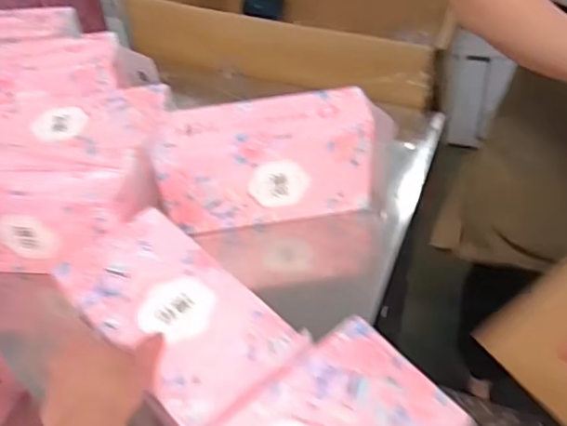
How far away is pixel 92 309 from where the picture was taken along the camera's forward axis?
0.557m

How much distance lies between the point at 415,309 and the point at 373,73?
64.8 centimetres

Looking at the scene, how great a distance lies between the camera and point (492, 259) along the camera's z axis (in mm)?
874

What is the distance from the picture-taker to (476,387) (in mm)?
1301

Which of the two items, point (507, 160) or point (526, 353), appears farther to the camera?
point (507, 160)

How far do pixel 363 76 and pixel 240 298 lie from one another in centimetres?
48.6

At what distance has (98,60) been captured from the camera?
2.587 ft

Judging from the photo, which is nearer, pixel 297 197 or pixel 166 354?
pixel 166 354

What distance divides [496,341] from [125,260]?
392mm

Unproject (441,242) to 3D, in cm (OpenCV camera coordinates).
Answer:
(24.2, 4.5, 88.7)

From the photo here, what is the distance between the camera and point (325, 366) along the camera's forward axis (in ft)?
1.607

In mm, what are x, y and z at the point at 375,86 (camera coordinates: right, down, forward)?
(143, -196, 894)

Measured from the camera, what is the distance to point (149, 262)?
0.590 metres

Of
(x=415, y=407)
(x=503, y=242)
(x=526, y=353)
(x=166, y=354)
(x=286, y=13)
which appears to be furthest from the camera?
(x=286, y=13)

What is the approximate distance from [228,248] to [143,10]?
0.471 meters

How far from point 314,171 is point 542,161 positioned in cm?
29.6

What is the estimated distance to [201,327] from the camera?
53.1 centimetres

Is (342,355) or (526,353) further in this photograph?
(526,353)

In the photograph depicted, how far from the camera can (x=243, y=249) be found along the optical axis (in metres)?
0.795

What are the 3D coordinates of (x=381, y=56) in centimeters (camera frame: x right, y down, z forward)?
(14.8, -23.7, 87.4)

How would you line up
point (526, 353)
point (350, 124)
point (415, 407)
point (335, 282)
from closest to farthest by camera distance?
1. point (415, 407)
2. point (526, 353)
3. point (350, 124)
4. point (335, 282)

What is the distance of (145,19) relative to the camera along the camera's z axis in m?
0.993

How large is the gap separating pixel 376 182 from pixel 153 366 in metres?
0.358
